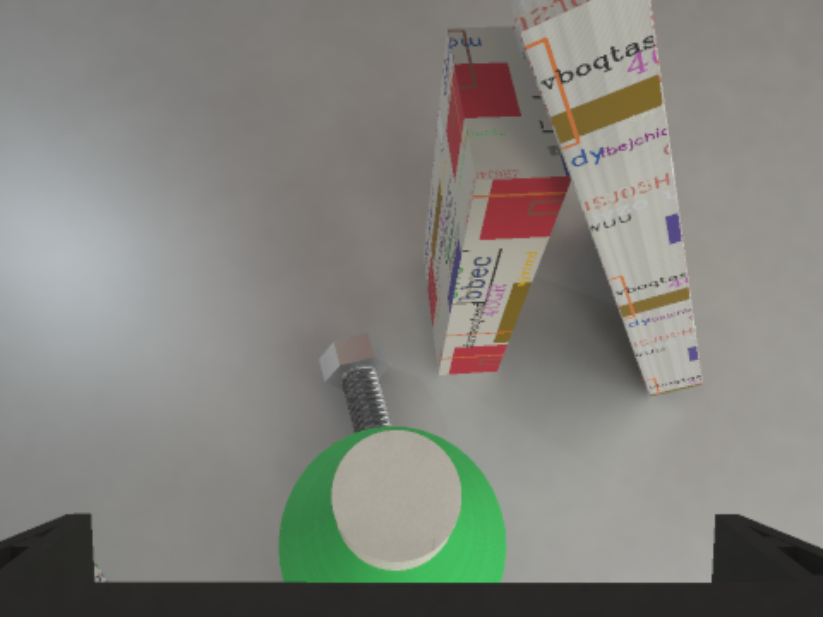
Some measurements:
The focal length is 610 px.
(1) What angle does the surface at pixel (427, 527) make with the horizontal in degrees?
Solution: 0
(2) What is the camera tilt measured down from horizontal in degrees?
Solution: 59
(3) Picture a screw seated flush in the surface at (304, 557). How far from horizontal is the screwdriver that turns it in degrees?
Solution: 32
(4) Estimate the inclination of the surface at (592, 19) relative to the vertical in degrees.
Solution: 0
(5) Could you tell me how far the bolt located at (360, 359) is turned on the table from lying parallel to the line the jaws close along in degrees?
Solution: 74
